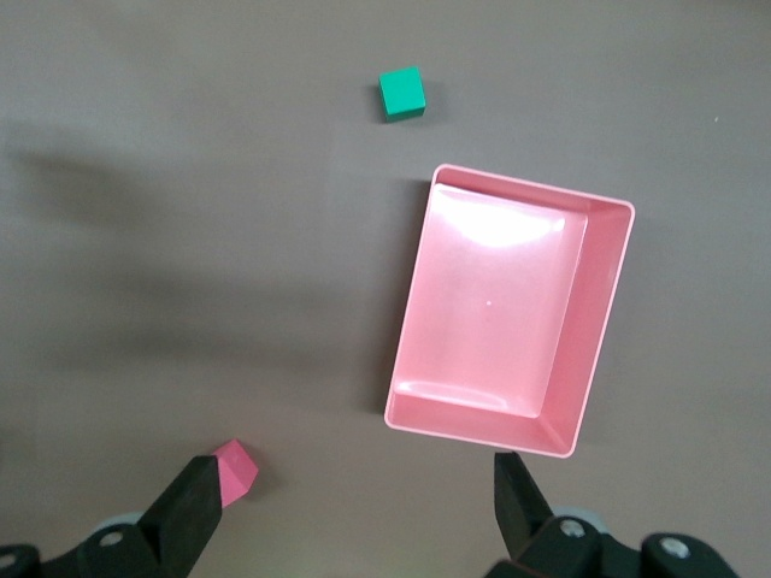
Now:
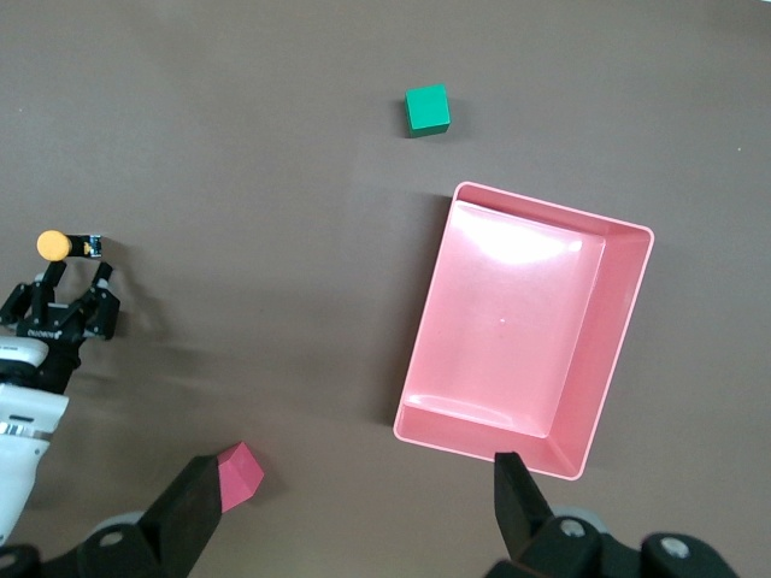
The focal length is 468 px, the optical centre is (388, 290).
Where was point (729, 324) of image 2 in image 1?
[713, 295]
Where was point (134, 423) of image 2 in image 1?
[124, 426]
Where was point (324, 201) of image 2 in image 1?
[303, 192]
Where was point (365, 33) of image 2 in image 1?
[335, 17]
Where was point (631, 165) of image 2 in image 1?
[610, 140]
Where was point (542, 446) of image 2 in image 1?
[534, 425]
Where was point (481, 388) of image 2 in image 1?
[470, 372]
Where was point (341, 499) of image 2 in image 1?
[337, 489]
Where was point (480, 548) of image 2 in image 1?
[477, 531]
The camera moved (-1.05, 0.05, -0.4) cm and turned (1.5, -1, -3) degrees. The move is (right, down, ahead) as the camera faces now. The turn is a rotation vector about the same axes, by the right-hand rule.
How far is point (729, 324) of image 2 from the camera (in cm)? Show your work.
Same point in image 1: (713, 295)
Lens distortion: small
With the camera's turn undone = (713, 295) rotated by (-1.5, 1, 3) degrees = (725, 325)
Parallax in x = 725 - 729 = -4 px, too small to triangulate
Depth ≈ 64.7 cm
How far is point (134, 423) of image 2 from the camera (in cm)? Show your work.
Same point in image 1: (124, 426)
Lens distortion: small
With the camera's turn undone = (124, 426) rotated by (-1.5, 1, 3) degrees = (126, 424)
Parallax in x = 126 - 134 = -8 px, too small to triangulate
Depth ≈ 67.7 cm
